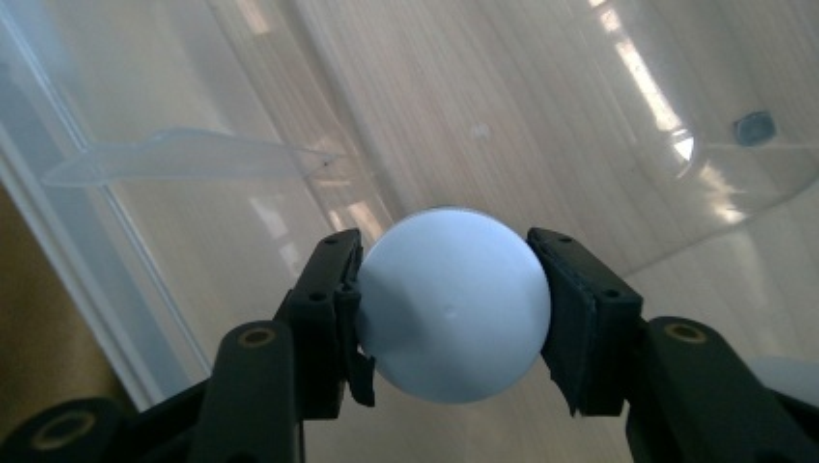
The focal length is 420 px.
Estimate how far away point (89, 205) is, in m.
0.183
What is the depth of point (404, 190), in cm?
16.0
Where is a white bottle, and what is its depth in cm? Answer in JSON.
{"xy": [451, 305], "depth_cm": 7.9}
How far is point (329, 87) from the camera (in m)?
0.160
